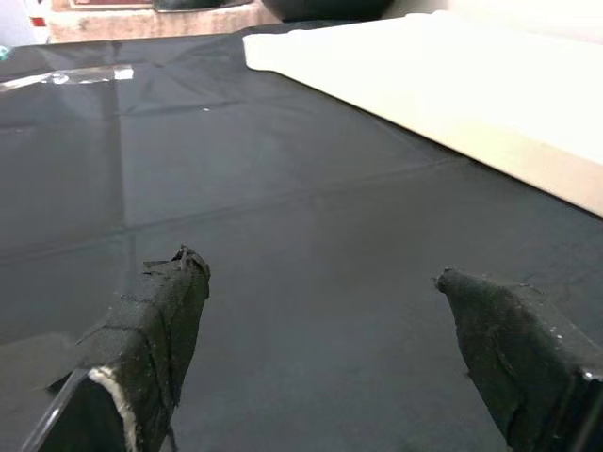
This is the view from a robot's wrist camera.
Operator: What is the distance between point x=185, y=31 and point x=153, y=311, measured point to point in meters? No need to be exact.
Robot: I'd say 1.09 m.
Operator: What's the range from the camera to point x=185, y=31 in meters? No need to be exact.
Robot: I'd estimate 0.99 m.
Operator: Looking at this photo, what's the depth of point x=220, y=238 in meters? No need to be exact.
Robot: The camera is 0.24 m from point x=220, y=238.
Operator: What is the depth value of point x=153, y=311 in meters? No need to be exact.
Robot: About 0.07 m from the camera.
